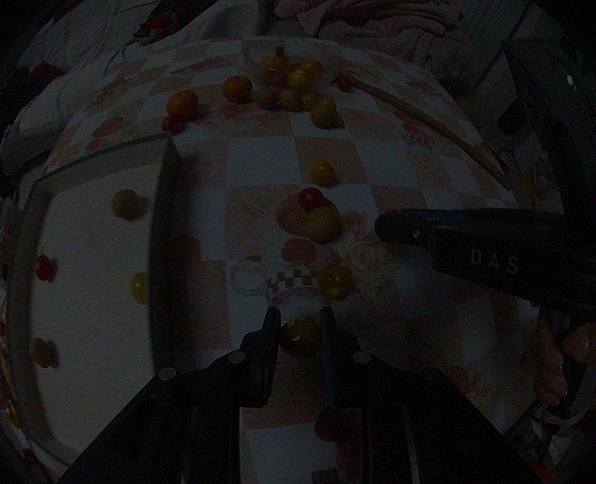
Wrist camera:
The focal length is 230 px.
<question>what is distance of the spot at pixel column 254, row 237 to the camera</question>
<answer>0.172 m</answer>
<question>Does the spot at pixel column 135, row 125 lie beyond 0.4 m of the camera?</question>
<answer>no</answer>
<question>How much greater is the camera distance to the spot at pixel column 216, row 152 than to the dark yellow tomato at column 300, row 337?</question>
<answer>0.086 m</answer>
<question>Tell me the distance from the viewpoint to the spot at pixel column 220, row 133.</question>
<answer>0.204 m</answer>
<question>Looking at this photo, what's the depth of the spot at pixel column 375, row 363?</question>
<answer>0.073 m</answer>
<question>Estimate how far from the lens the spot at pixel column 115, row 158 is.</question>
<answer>0.155 m</answer>
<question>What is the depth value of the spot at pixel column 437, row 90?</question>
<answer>0.343 m</answer>
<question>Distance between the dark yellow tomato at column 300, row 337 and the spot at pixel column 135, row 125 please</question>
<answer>0.301 m</answer>
